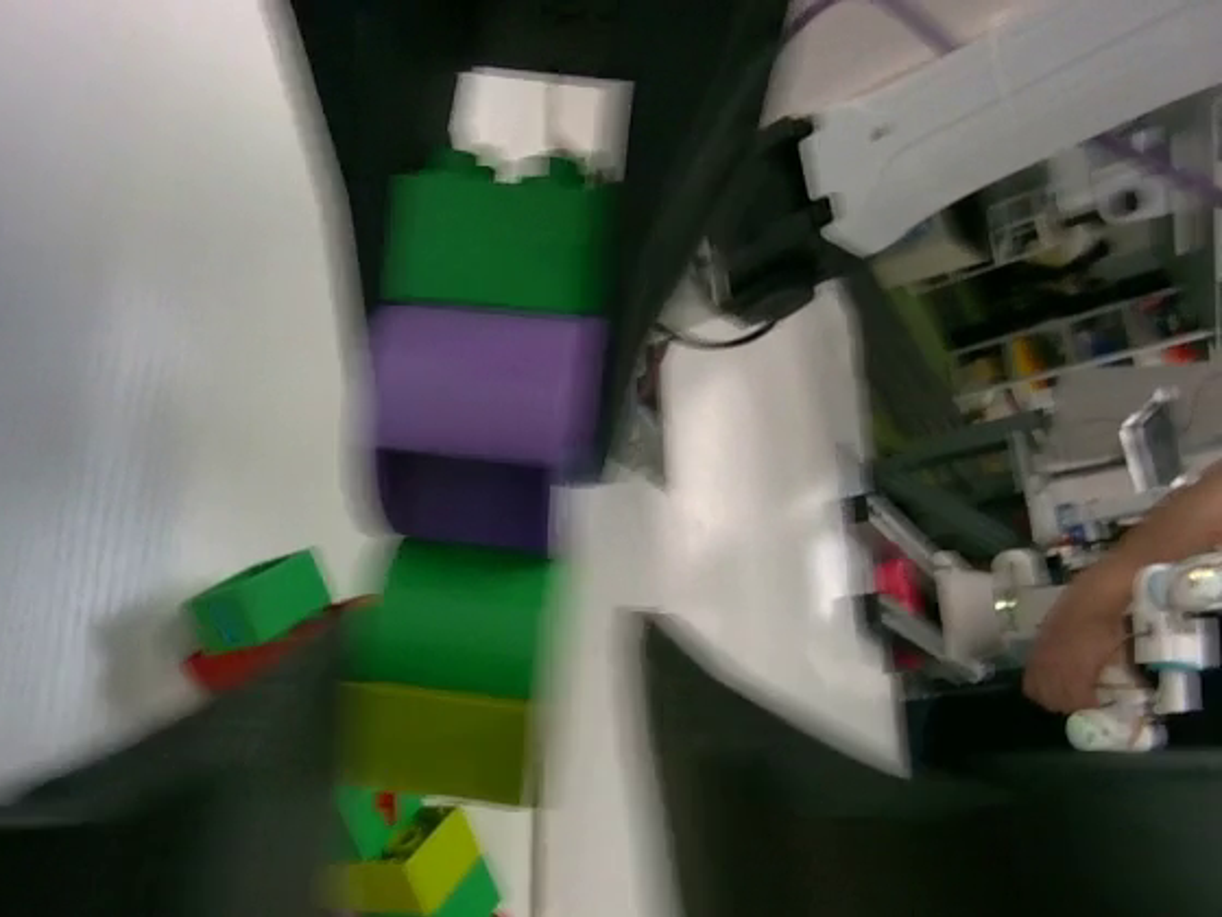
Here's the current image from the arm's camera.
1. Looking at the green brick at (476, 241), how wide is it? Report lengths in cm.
Around 1.9cm, I'd say.
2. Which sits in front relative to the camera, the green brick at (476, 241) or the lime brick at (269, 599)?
That would be the green brick.
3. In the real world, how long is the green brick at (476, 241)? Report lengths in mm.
It's 34mm long.
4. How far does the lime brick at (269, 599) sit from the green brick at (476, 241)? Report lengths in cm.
It comes to 15.9cm.
